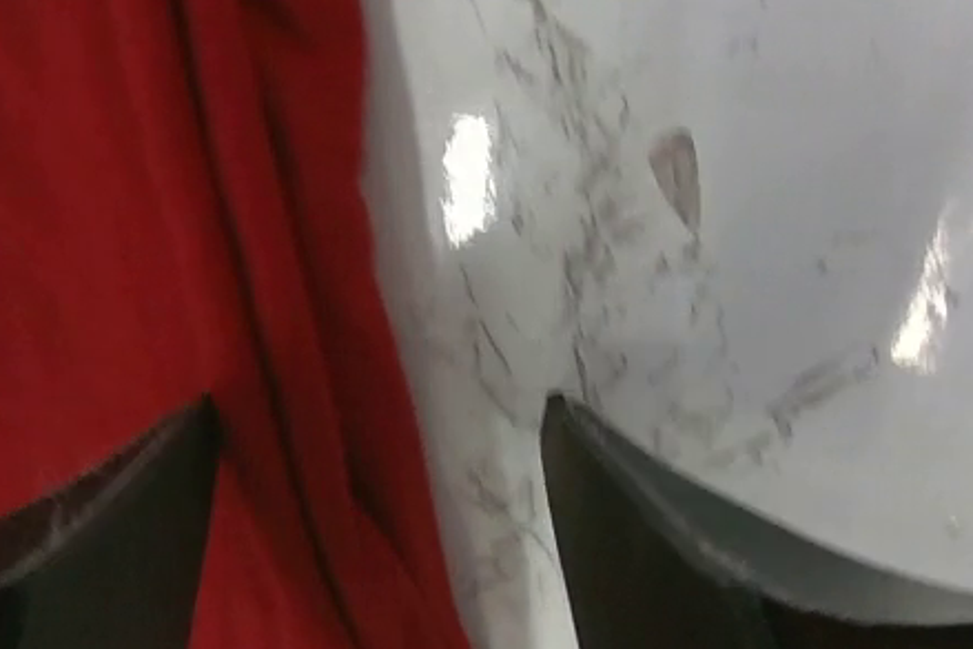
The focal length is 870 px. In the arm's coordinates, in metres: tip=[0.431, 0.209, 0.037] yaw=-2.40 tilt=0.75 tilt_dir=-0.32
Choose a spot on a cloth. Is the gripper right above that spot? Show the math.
Cloth: pixel (25, 65)
Going straight down, the gripper lands at: (385, 423)
Gap right in the image ≈ -0.067 m
Gap up in the image ≈ 0.061 m
Image right, in the arm's axes = (cos(yaw), sin(yaw)) = (cos(-2.40), sin(-2.40)) = (-0.737, -0.675)
Image up, in the arm's axes = (-sin(yaw), cos(yaw)) = (0.675, -0.737)
Move = gap right * image right + gap up * image up = -0.067 * (-0.737, -0.675) + 0.061 * (0.675, -0.737) = (0.091, 0.000) m
Target = tip + move = (0.431, 0.209) + (0.091, 0.000) = (0.522, 0.209) m
Distance to move = sqrt(0.091^2 + 0.000^2) = 0.091 m
Lined up (within 0.02 m)? 0.091 >= 0.02, so no
